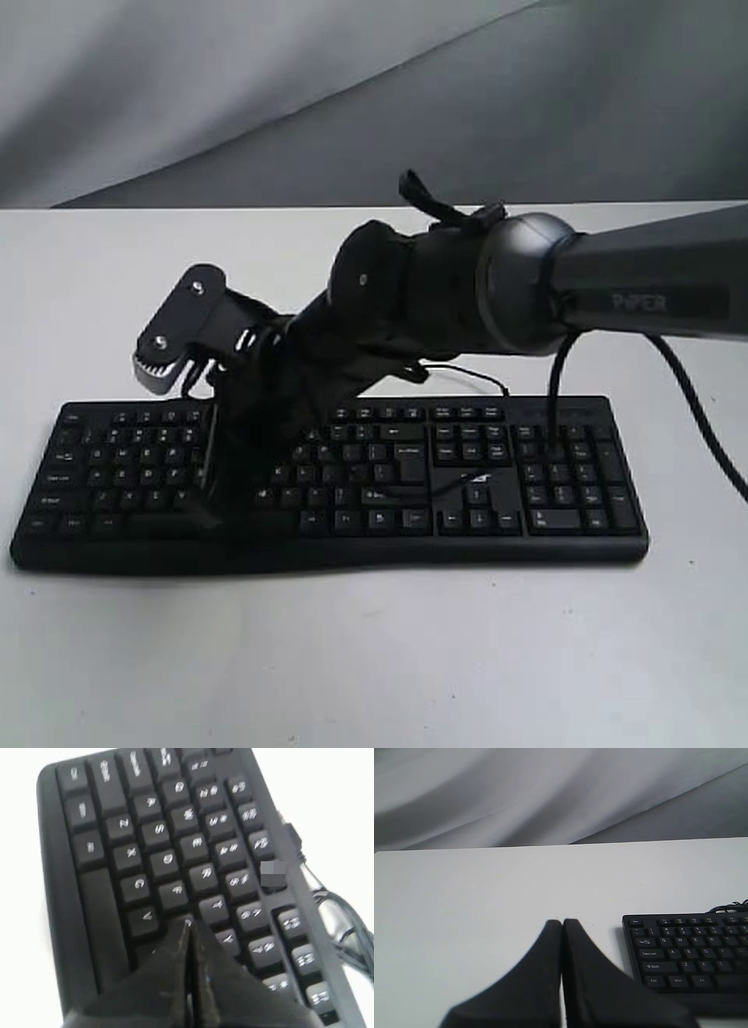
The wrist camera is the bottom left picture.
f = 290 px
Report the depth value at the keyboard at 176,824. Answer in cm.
16.8 cm
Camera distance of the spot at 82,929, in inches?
6.0 in
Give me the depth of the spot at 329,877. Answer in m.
0.190 m
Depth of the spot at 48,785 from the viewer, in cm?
17.9 cm
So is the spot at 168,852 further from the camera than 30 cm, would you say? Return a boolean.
false
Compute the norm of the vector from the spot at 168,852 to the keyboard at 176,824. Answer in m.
0.018 m
